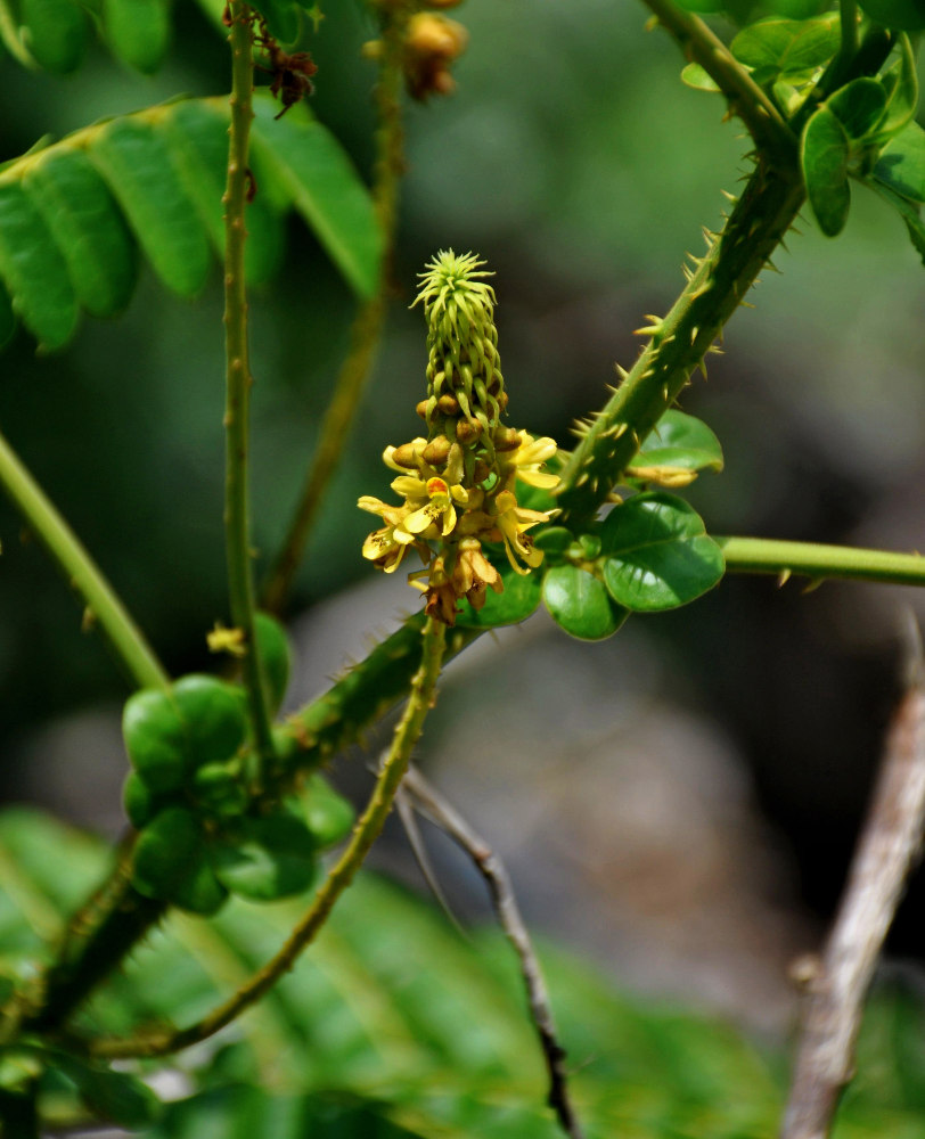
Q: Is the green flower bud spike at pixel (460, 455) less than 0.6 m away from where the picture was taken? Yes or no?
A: yes
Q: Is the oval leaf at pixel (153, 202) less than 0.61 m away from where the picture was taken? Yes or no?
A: yes
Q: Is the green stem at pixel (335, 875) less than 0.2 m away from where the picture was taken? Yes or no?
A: no
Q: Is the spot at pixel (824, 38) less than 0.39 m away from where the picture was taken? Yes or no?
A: yes
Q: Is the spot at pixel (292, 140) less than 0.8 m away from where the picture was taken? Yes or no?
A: yes
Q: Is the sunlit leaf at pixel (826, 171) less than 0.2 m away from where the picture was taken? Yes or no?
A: no
